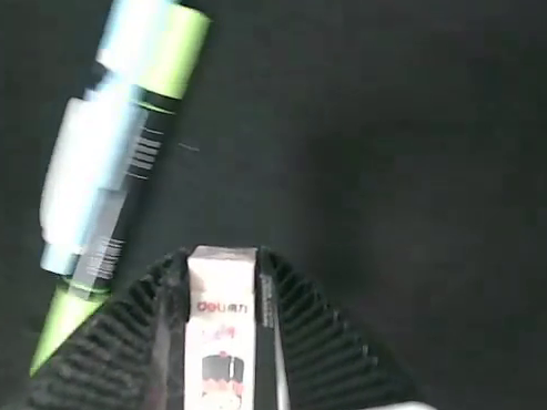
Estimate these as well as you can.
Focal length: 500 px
point <243, 40> camera distance = 15.4 cm
camera depth of point <292, 39> = 15.4 cm
point <373, 221> to point <243, 40> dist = 7.4 cm
which nearer point <253, 268> or point <413, 57> = Point <253, 268>
3D distance between point <292, 39> and point <253, 268> = 7.3 cm
point <413, 57>–point <62, 382> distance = 13.2 cm
greater camera distance (point <373, 221>, point <62, 382>) = Point <373, 221>
